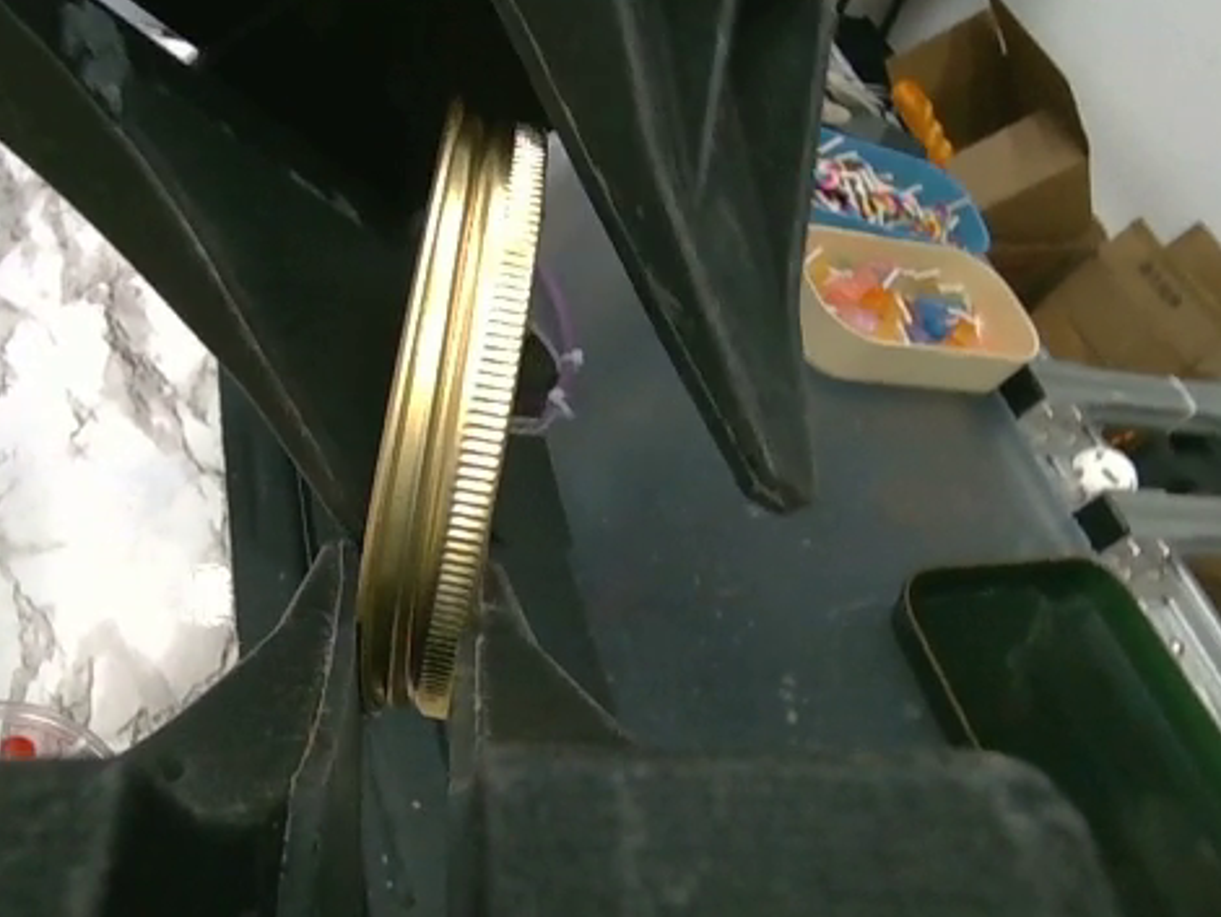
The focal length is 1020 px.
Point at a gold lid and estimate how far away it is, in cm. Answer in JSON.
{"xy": [476, 263], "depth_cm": 11.4}
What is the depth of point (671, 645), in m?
0.477
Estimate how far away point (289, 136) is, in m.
0.164
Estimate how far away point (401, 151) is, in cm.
17.1
